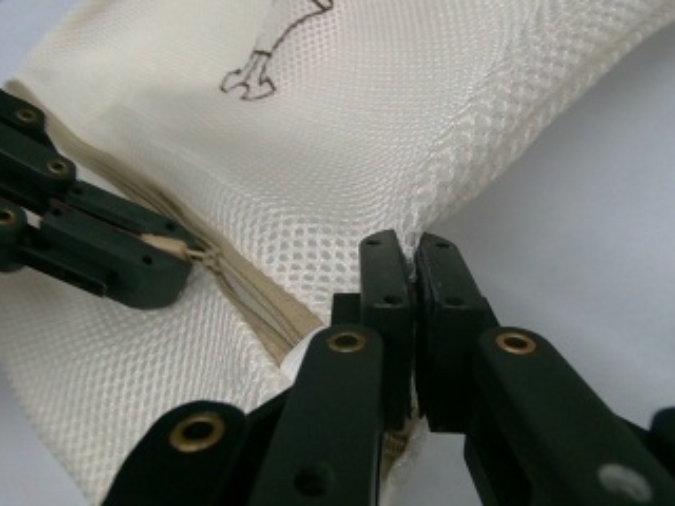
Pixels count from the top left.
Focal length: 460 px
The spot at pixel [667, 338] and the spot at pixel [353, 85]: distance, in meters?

about 0.169 m

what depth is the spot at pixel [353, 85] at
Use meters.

about 0.224 m

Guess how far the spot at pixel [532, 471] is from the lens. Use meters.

about 0.052 m

